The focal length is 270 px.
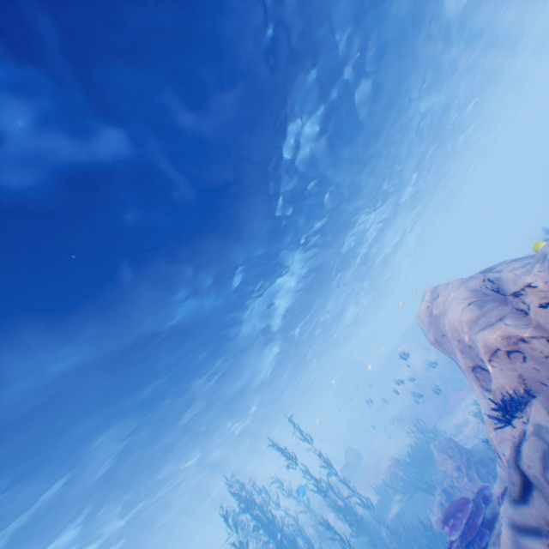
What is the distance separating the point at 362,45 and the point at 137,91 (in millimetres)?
9619

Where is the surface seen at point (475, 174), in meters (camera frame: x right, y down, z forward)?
(38.75, -19.25, 52.88)

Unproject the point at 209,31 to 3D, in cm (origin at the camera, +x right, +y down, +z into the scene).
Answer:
(-161, -606, 684)

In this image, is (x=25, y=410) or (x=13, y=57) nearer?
(x=13, y=57)

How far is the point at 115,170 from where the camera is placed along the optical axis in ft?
22.7

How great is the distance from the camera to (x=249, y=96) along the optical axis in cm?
859

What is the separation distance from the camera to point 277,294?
1742 cm

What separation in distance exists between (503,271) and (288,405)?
36.6m

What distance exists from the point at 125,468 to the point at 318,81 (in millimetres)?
20979

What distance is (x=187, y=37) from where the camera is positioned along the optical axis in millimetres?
6562

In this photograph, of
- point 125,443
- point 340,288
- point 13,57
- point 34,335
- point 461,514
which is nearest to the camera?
point 13,57

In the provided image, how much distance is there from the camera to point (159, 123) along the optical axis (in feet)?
23.3

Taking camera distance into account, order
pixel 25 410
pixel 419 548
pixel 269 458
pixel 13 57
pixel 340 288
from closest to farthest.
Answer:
pixel 13 57 < pixel 25 410 < pixel 419 548 < pixel 340 288 < pixel 269 458

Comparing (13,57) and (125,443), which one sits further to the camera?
(125,443)

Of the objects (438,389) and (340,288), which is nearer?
(438,389)

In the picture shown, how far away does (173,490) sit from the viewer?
2242 centimetres

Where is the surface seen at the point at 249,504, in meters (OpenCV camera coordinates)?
(-1.28, 11.66, 13.90)

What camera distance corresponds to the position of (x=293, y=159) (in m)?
11.7

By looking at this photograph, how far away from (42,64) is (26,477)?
13361 mm

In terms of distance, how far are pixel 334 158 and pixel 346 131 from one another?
1326 millimetres

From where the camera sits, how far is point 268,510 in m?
16.9

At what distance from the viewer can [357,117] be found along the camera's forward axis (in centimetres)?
1355

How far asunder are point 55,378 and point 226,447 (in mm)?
22672
